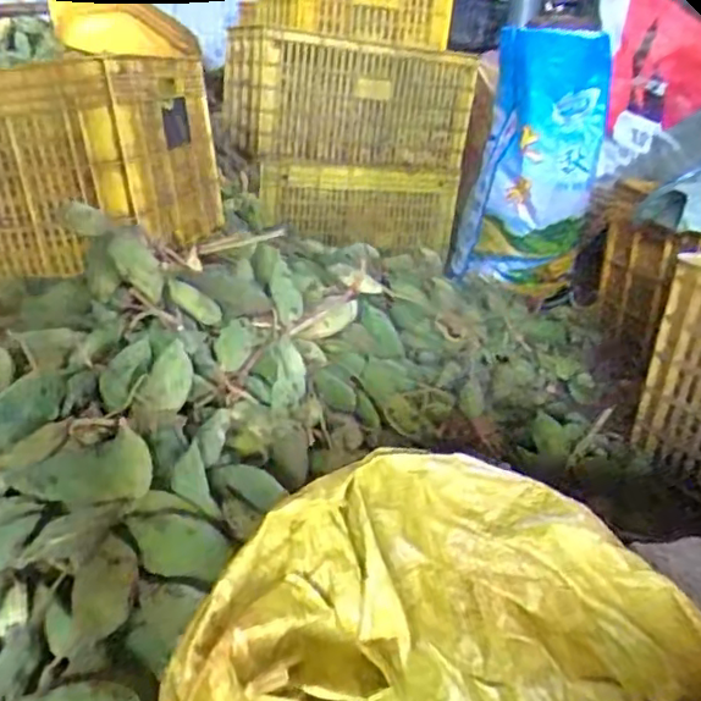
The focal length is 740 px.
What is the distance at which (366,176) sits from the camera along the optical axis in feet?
6.099

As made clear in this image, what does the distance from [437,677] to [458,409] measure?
0.525m

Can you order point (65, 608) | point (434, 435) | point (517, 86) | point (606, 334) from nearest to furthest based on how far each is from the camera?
point (65, 608)
point (434, 435)
point (606, 334)
point (517, 86)

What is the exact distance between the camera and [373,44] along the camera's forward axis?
1753 millimetres

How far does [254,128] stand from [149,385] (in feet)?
3.982

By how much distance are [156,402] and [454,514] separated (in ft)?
1.190

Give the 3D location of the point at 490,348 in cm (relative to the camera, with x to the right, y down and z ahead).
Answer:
(24.3, -0.3, 128.3)

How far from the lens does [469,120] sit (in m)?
1.894

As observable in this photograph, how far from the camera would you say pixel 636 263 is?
1418 mm

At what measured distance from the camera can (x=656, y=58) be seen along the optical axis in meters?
1.770

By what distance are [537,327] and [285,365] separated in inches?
32.13

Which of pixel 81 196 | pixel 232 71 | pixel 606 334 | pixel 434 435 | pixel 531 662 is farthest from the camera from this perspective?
pixel 232 71

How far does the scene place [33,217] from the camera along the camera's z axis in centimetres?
106.2

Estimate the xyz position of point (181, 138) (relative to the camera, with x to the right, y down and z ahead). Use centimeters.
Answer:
(-27.4, -34.3, 119.3)

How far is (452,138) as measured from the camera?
1.886 metres

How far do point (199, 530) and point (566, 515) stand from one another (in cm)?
32.8

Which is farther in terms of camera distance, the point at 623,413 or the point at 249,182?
the point at 249,182

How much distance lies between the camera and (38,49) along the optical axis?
199.5cm

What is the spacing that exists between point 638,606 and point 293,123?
5.077ft

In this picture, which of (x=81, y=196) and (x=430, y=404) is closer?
(x=430, y=404)

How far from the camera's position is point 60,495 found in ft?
2.041

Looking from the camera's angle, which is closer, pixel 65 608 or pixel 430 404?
pixel 65 608

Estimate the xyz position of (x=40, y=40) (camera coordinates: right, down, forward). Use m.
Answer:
(-0.842, -0.842, 2.005)
